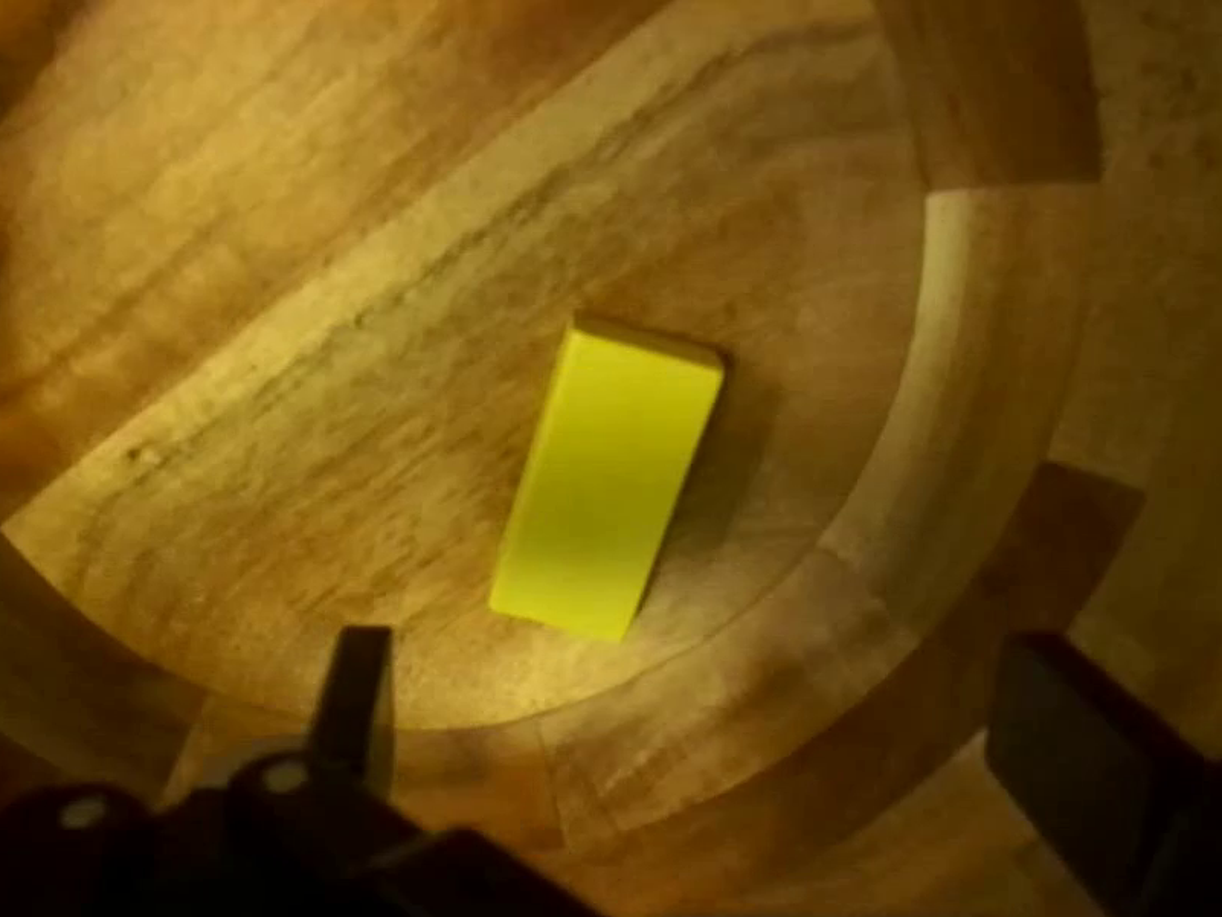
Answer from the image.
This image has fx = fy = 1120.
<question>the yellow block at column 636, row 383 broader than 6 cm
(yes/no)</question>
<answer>No</answer>
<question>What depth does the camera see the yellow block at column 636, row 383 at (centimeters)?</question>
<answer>The yellow block at column 636, row 383 is at a depth of 20.3 cm.</answer>
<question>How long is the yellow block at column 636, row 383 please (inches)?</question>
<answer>Based on the photo, the length of the yellow block at column 636, row 383 is estimated at 2.4 in.</answer>
